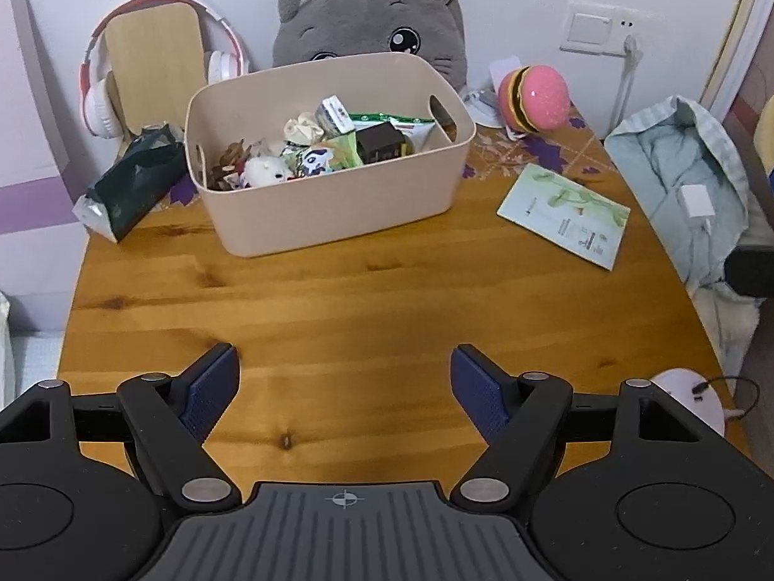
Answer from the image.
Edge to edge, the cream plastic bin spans 31 cm.
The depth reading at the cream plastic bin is 45 cm.
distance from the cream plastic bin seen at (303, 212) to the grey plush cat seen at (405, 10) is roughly 29 cm
